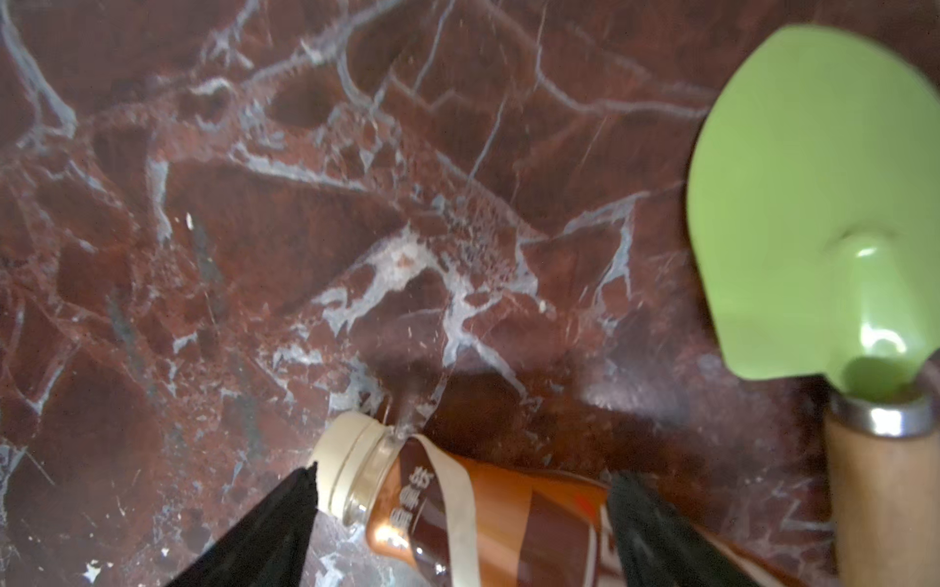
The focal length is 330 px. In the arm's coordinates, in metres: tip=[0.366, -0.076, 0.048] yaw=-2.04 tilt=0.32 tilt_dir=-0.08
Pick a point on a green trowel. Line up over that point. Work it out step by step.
Green trowel: at (813, 203)
Going straight down, the gripper lands at: (473, 413)
Gap right in the picture ≈ 0.101 m
Gap up in the picture ≈ 0.075 m
Picture right, in the arm's axes = (cos(yaw), sin(yaw)) = (cos(-2.04), sin(-2.04)) = (-0.452, -0.892)
Picture up, in the arm's axes = (-sin(yaw), cos(yaw)) = (0.892, -0.452)
Move = gap right · picture right + gap up · picture up = 0.101 · (-0.452, -0.892) + 0.075 · (0.892, -0.452) = (0.021, -0.124) m
Target = tip + move = (0.366, -0.076) + (0.021, -0.124) = (0.387, -0.200) m
Length of the move = √(0.021² + (-0.124)²) = 0.126 m
Lined up already (within 0.02 m)? 0.126 ≥ 0.02, so no
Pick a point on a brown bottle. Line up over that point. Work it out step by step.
Brown bottle: at (483, 518)
Going straight down, the gripper lands at: (473, 413)
Gap right in the picture ≈ 0.006 m
Gap up in the picture ≈ -0.014 m
Picture right, in the arm's axes = (cos(yaw), sin(yaw)) = (cos(-2.04), sin(-2.04)) = (-0.452, -0.892)
Picture up, in the arm's axes = (-sin(yaw), cos(yaw)) = (0.892, -0.452)
Move = gap right · picture right + gap up · picture up = 0.006 · (-0.452, -0.892) + (-0.014) · (0.892, -0.452) = (-0.015, 0.001) m
Target = tip + move = (0.366, -0.076) + (-0.015, 0.001) = (0.351, -0.075) m
Length of the move = √((-0.015)² + 0.001²) = 0.015 m
Lined up already (within 0.02 m)? 0.015 < 0.02, so yes
